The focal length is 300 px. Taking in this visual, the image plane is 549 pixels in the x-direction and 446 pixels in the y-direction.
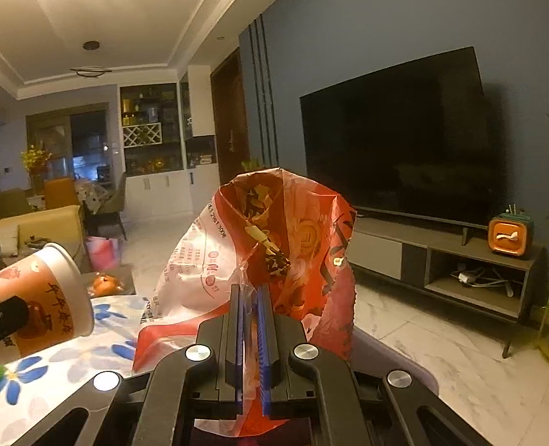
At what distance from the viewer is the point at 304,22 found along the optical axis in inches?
84.08

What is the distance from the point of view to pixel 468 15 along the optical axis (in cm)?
100.0

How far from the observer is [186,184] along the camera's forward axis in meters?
4.911

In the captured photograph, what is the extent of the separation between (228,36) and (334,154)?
7.962 ft

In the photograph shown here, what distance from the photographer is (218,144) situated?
448.1 centimetres

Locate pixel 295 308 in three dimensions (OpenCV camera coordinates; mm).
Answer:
(11, 43, 148)

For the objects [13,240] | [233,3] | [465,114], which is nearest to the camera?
[465,114]

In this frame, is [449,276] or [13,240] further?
[13,240]

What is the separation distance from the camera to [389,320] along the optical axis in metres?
1.313

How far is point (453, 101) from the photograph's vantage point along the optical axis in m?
1.132

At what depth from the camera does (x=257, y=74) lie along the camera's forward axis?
300.8 centimetres

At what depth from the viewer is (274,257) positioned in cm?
15.6

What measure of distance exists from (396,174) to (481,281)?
0.749 meters

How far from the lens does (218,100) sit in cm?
420.7

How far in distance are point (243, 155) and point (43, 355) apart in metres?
3.683

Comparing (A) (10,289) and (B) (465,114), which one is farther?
(B) (465,114)

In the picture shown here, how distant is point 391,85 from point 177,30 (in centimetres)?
306.2

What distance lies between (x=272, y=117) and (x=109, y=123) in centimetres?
307.5

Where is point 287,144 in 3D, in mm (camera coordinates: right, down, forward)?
(128, -750, 2796)

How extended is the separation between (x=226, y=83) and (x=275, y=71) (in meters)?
1.440

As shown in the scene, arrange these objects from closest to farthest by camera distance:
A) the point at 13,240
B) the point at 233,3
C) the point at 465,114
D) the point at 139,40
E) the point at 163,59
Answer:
the point at 465,114 < the point at 13,240 < the point at 233,3 < the point at 139,40 < the point at 163,59

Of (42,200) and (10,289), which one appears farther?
(42,200)

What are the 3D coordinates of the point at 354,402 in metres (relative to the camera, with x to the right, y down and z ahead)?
(0.020, 0.043, 0.062)
